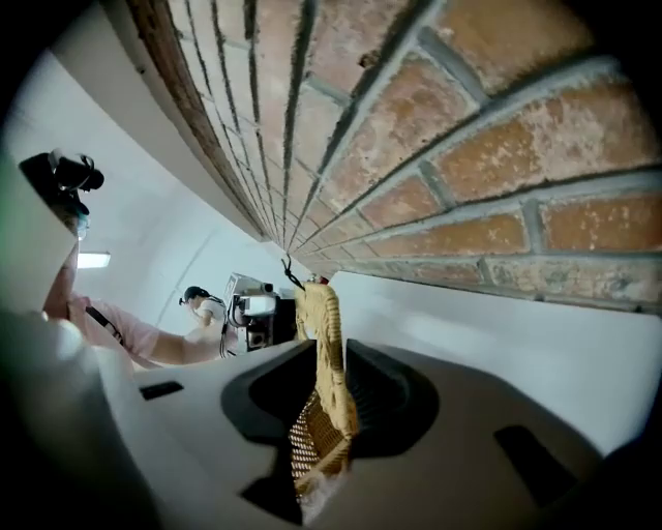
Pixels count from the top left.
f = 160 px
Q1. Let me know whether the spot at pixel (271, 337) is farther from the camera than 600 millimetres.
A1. No.

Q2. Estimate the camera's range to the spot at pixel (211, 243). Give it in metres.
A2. 2.011 metres.

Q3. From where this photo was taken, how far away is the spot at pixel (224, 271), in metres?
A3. 2.080 metres.

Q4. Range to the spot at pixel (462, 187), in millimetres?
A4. 89 millimetres.

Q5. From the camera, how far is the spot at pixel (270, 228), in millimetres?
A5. 1071 millimetres.

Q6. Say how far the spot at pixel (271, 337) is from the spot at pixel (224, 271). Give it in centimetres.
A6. 233.4 centimetres.

